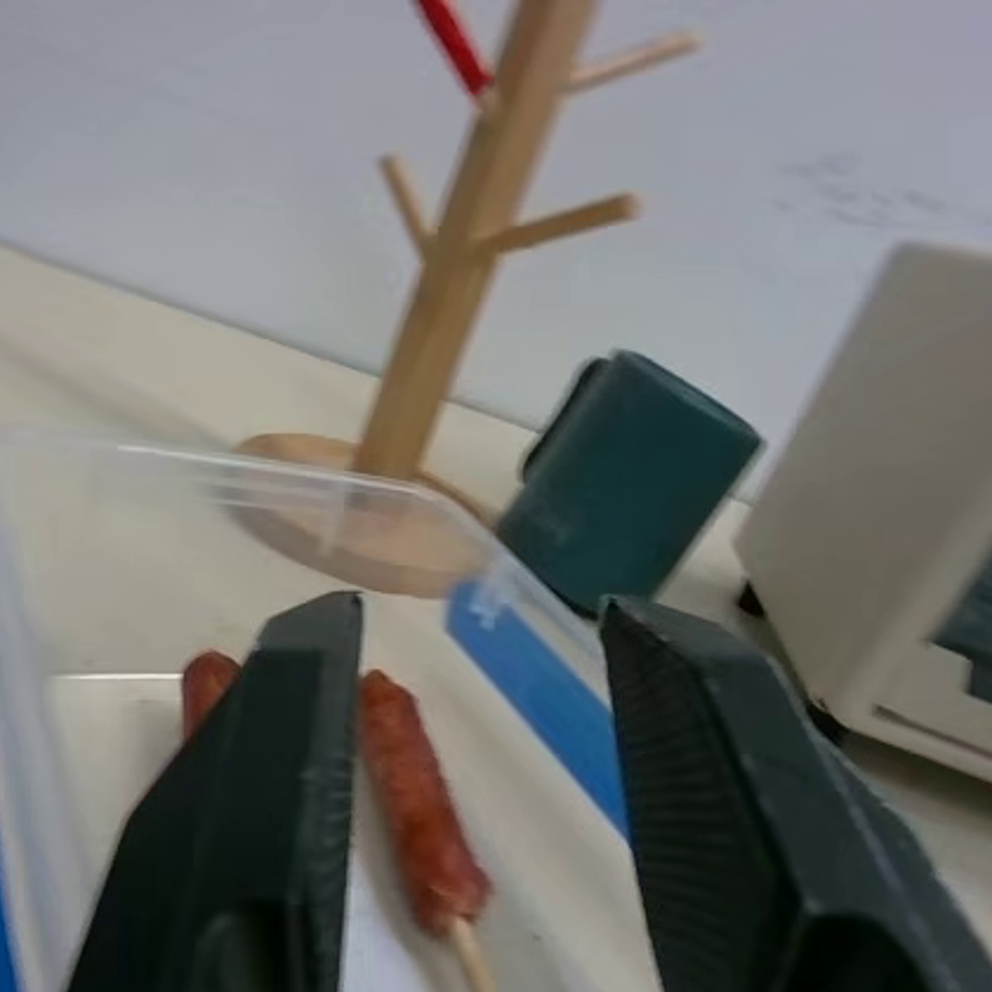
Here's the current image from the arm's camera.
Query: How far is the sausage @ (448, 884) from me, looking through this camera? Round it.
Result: Close to 21 centimeters.
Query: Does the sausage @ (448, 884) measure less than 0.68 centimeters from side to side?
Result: no
